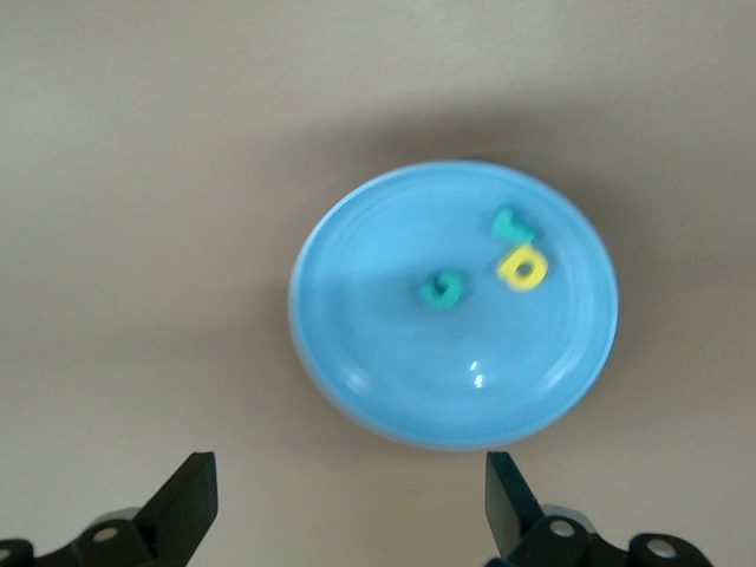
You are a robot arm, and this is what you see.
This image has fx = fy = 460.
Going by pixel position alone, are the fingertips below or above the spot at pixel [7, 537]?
Above.
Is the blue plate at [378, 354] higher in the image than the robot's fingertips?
Yes.
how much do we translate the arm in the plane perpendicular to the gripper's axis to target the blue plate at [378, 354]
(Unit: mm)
8 mm right, 3 mm up.
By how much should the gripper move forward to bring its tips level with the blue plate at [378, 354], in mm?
153 mm.
